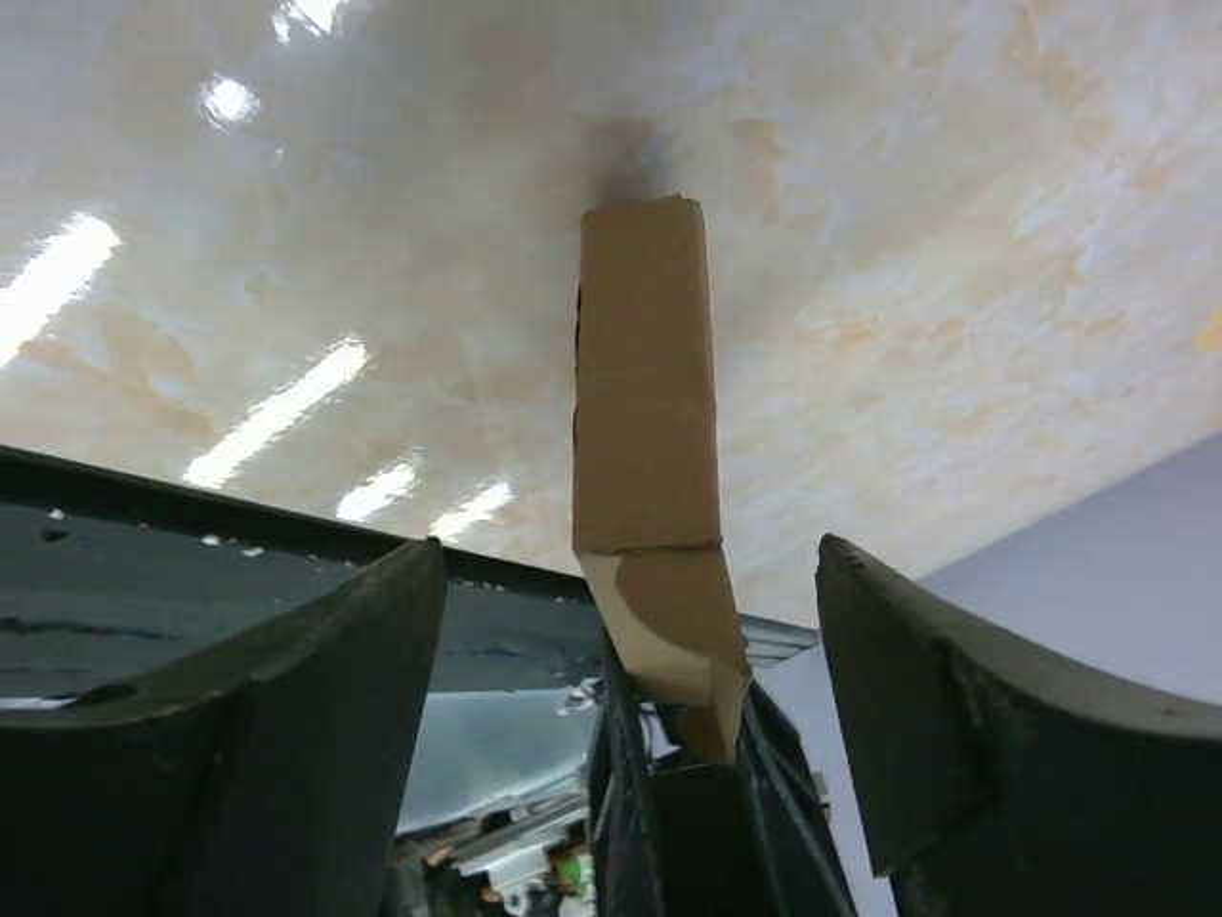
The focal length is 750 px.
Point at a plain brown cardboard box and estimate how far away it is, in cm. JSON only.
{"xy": [646, 511], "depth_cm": 12.9}
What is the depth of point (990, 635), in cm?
9.4
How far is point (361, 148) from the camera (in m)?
0.14
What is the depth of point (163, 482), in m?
0.21
